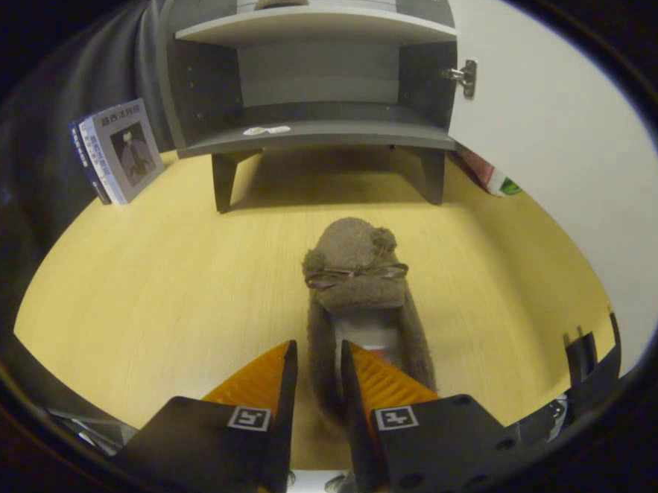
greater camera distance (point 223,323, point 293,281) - point 293,281
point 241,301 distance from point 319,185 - 25 centimetres
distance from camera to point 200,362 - 18 centimetres
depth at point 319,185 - 39 centimetres
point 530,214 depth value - 35 centimetres
